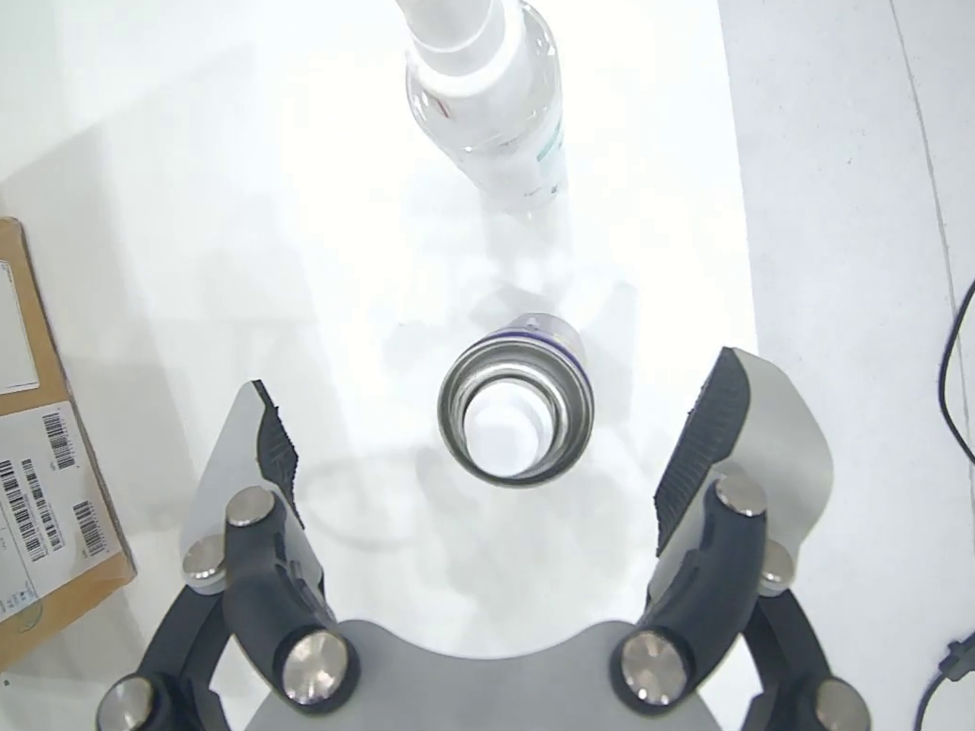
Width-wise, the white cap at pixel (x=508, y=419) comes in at 1 inch.
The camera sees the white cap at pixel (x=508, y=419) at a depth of 4 inches.
